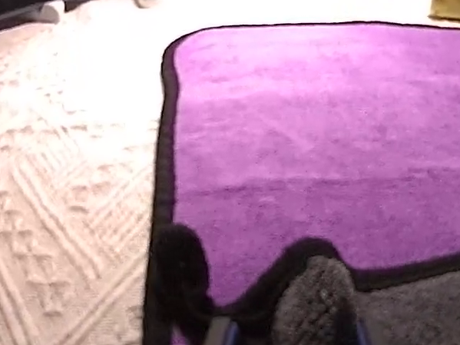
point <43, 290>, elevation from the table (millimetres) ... 0
